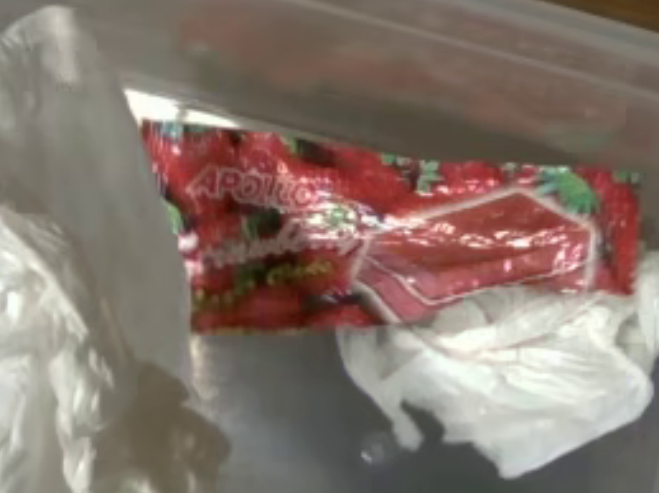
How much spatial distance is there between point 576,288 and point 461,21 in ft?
0.290

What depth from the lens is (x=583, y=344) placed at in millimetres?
201

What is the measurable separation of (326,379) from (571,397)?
6.8cm

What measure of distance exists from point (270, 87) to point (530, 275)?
0.082m

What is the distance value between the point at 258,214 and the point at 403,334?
48 millimetres

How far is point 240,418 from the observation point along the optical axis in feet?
0.770

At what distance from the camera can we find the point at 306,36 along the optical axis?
0.546ft

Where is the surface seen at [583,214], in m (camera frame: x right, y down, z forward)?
(0.063, -0.008, 0.200)

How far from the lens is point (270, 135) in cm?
21.7

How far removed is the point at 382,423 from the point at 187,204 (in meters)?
0.079

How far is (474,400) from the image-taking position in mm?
212

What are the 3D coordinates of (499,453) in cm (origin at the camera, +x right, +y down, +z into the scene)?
(4.4, 5.3, 21.1)

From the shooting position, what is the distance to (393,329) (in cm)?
21.5

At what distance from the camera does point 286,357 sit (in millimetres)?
235

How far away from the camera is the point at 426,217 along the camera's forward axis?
207 mm

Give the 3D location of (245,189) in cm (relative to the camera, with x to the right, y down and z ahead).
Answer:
(-2.1, -1.5, 21.8)

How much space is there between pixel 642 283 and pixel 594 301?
16 millimetres

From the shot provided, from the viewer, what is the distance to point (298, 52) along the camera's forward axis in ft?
0.588
